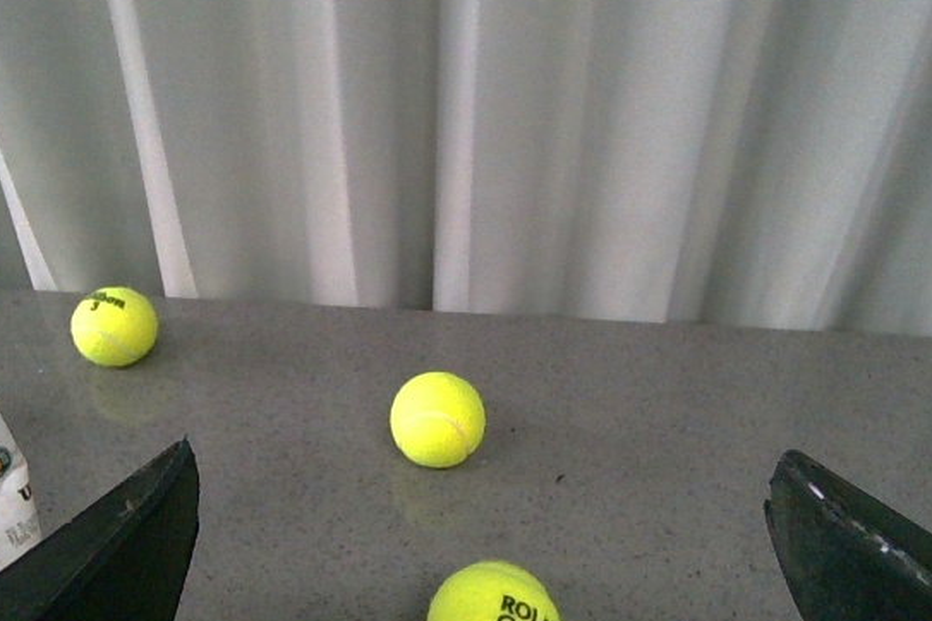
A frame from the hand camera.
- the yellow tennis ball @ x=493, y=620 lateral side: right
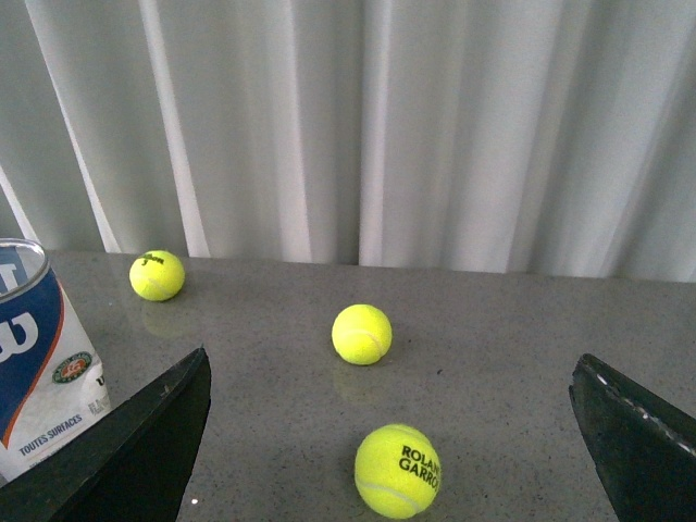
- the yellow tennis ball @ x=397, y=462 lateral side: right
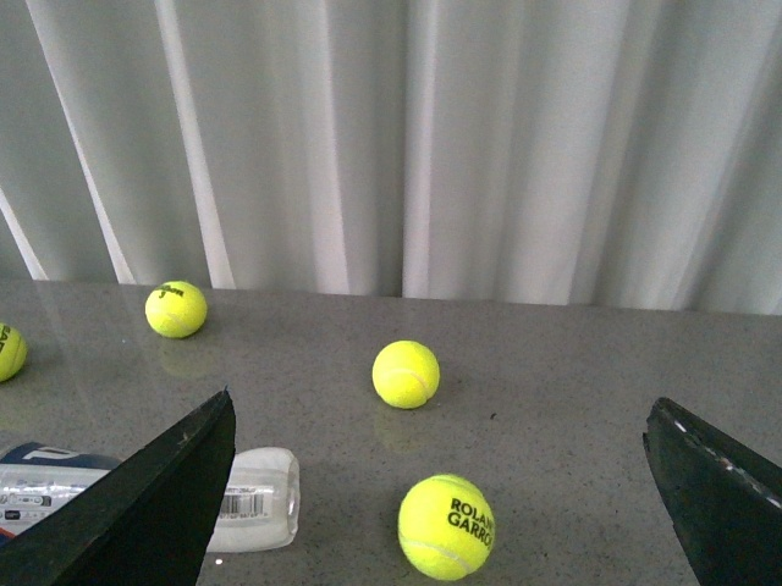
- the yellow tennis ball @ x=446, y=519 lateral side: right
